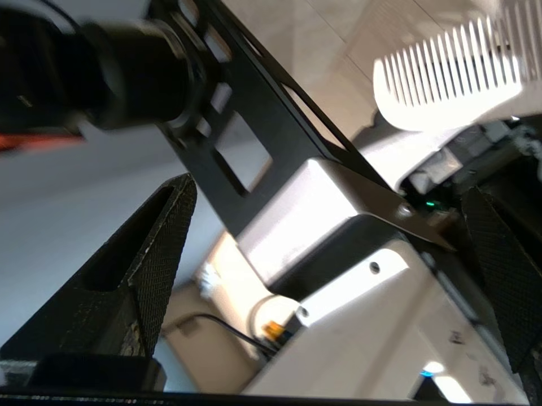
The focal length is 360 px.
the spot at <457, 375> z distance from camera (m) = 0.201
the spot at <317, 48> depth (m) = 1.072
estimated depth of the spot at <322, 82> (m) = 1.091
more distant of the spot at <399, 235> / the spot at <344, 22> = spot at <344, 22>
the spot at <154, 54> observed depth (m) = 0.282
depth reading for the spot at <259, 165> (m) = 0.313
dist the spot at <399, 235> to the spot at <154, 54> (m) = 0.226
